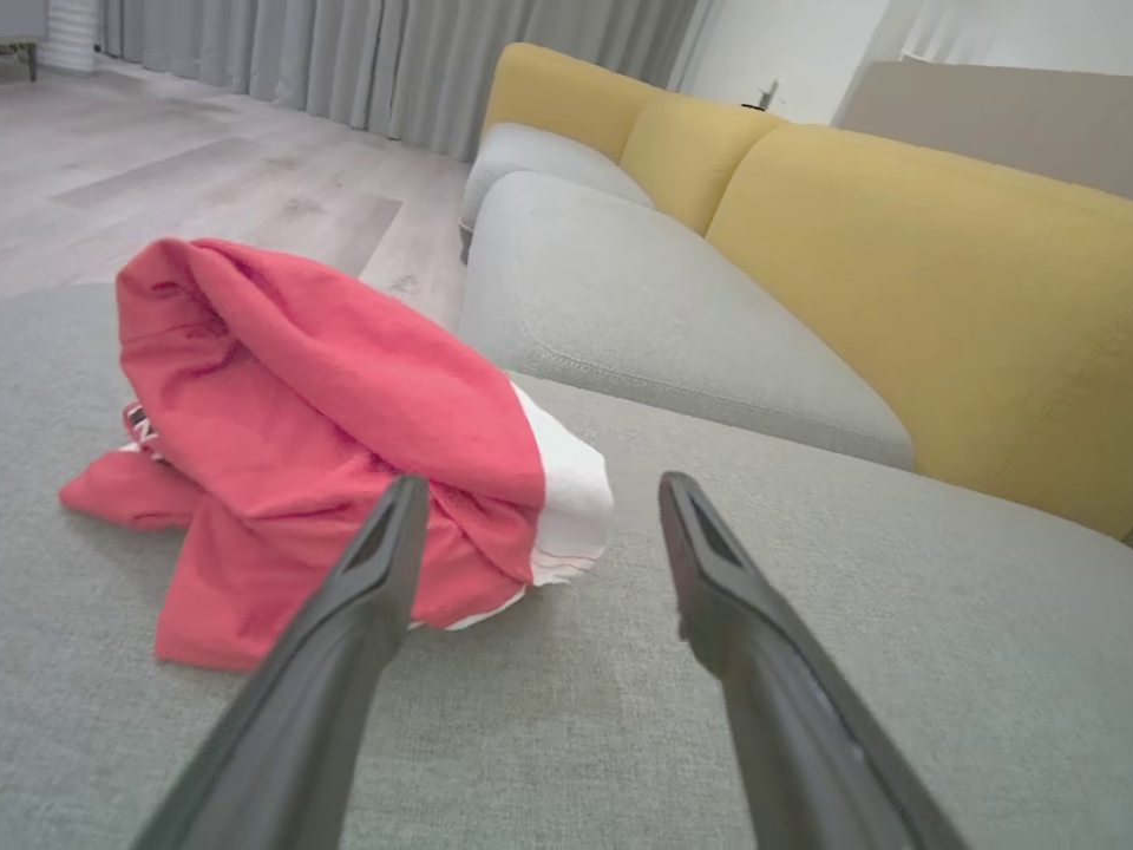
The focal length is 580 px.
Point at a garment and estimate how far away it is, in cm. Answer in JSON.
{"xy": [306, 449], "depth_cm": 18.9}
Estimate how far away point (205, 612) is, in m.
0.179
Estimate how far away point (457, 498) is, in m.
0.195
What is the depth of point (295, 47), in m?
2.970
